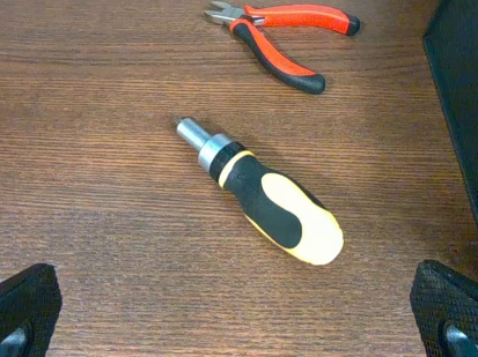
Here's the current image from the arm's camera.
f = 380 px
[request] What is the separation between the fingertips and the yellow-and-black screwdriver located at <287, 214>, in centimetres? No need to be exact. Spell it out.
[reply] eight centimetres
